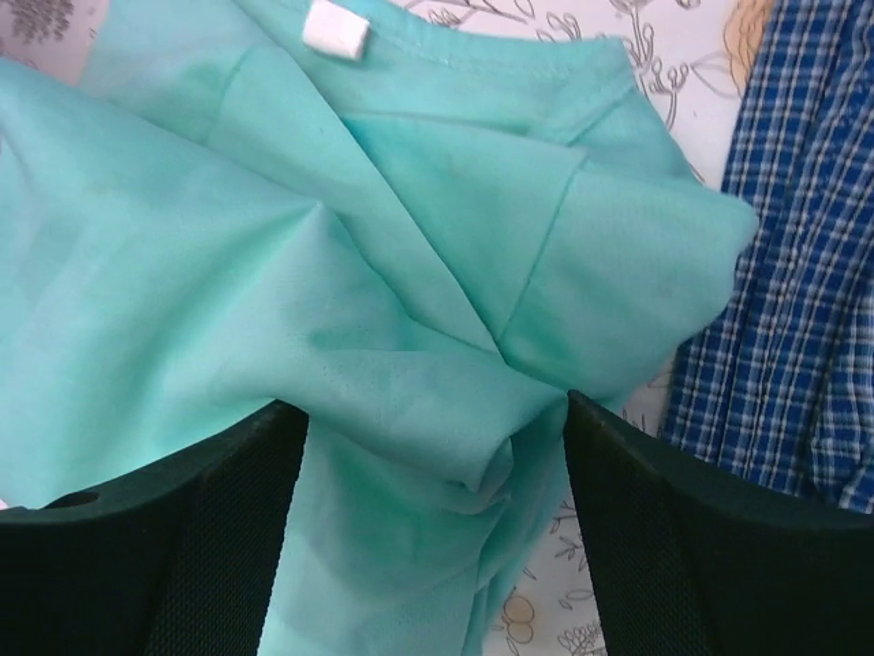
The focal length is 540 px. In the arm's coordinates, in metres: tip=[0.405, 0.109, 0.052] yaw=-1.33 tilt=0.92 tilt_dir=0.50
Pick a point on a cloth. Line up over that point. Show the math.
Cloth: pixel (426, 306)
Going straight down, the gripper lands at: (432, 403)
Offset right in the image: about -0.004 m
Offset up in the image: about 0.028 m
Image right, in the arm's axes = (cos(yaw), sin(yaw)) = (cos(-1.33), sin(-1.33)) = (0.238, -0.971)
Image up, in the arm's axes = (-sin(yaw), cos(yaw)) = (0.971, 0.238)
Move = offset right * image right + offset up * image up = -0.004 * (0.238, -0.971) + 0.028 * (0.971, 0.238) = (0.026, 0.011) m
New position = tip + move = (0.405, 0.109) + (0.026, 0.011) = (0.431, 0.120) m
Distance to move = sqrt(0.026^2 + 0.011^2) = 0.028 m
Lined up before moving (within 0.02 m)? 0.028 >= 0.02, so no
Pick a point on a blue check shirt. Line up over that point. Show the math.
Blue check shirt: pixel (772, 395)
Going straight down, the gripper lands at: (432, 403)
Offset right in the image: about 0.090 m
Offset up in the image: about 0.003 m
Image right, in the arm's axes = (cos(yaw), sin(yaw)) = (cos(-1.33), sin(-1.33)) = (0.238, -0.971)
Image up, in the arm's axes = (-sin(yaw), cos(yaw)) = (0.971, 0.238)
Move = offset right * image right + offset up * image up = 0.090 * (0.238, -0.971) + 0.003 * (0.971, 0.238) = (0.024, -0.087) m
New position = tip + move = (0.405, 0.109) + (0.024, -0.087) = (0.429, 0.022) m
Distance to move = sqrt(0.024^2 + (-0.087)^2) = 0.090 m
Lined up before moving (within 0.02 m)? 0.090 >= 0.02, so no
